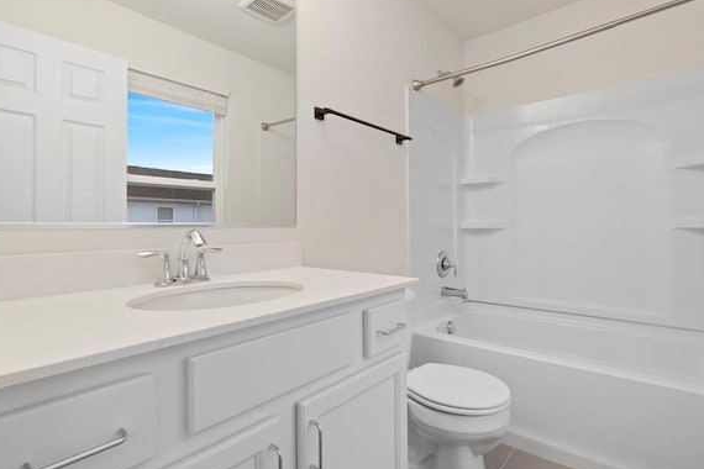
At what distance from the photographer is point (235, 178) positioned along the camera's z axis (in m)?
1.30

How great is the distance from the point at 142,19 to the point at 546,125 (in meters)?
2.27

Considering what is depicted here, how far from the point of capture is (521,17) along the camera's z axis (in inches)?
94.4

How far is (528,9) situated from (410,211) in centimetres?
157

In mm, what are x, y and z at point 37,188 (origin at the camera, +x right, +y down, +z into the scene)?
(-754, -112, 886)

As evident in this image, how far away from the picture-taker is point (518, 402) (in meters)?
1.70

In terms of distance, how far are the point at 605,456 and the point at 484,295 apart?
118cm

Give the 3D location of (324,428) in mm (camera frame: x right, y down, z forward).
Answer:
(-60, 427, 812)

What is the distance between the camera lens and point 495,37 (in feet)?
8.42

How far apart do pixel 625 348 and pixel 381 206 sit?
1595 mm

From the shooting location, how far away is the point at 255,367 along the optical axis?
680 mm

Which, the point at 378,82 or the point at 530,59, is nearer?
the point at 378,82

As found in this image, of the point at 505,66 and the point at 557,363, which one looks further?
the point at 505,66

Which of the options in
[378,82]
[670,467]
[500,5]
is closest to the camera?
[670,467]

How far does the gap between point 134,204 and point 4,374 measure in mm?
713

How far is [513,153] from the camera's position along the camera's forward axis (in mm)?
2470

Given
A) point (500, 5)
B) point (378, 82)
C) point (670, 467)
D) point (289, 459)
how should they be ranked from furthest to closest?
point (500, 5), point (378, 82), point (670, 467), point (289, 459)

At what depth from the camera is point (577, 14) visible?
2244mm

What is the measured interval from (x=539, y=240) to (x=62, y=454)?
99.1 inches

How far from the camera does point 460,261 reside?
260cm

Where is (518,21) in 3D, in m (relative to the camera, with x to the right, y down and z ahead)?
(1.15, -1.47, 2.44)

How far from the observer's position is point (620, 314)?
2091 mm

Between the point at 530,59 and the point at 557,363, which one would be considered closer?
the point at 557,363
